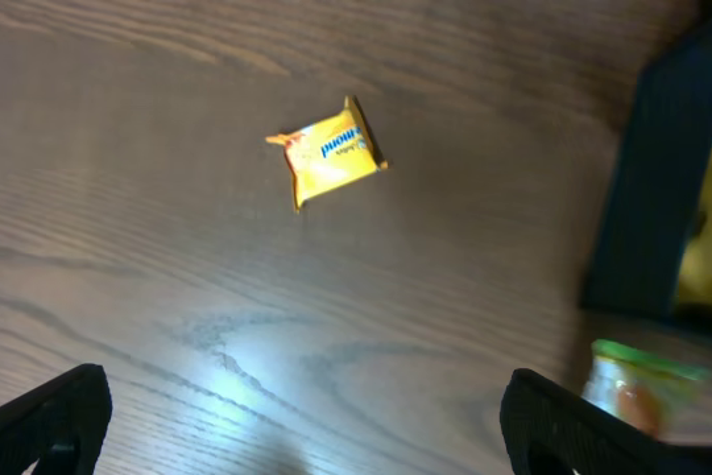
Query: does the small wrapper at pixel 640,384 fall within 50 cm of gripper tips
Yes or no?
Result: yes
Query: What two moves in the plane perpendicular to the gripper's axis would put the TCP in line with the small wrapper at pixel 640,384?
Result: right 17.9 cm, down 9.7 cm
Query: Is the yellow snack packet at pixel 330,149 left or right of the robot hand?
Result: right
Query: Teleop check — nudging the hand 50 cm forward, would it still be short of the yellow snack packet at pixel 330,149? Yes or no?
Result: no
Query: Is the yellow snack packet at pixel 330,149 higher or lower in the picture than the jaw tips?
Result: higher
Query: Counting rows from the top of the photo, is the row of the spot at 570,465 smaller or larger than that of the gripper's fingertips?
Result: larger
